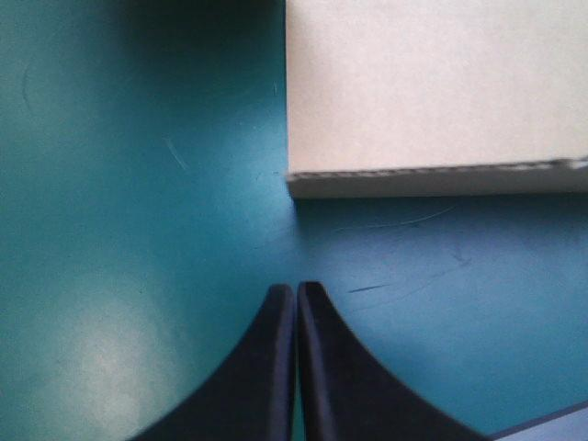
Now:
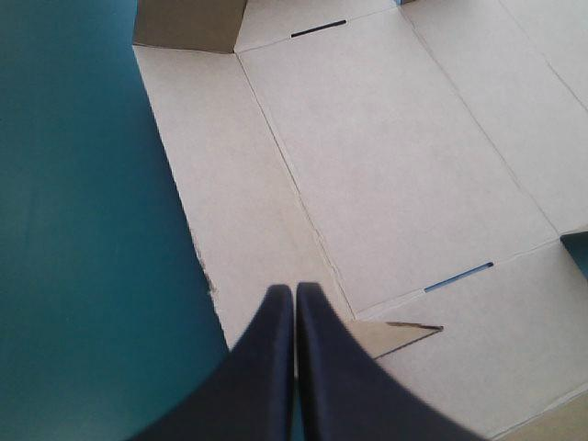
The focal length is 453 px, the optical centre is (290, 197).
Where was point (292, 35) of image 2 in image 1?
out of view
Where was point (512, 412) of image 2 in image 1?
out of view
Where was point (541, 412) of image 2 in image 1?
out of view
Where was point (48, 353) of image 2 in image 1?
out of view
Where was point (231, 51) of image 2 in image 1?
out of view
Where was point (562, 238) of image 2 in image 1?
out of view
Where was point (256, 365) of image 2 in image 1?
on the gripper
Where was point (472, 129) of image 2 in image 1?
out of view
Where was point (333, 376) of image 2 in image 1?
on the gripper
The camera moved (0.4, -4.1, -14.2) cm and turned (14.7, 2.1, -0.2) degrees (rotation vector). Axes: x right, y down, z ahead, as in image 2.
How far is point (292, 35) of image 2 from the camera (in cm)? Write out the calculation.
Same point in image 1: out of view, so can't triangulate
Estimated depth ~ 45.6 cm
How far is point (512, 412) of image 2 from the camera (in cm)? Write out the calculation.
Same point in image 1: out of view, so can't triangulate
Estimated depth ~ 31.2 cm
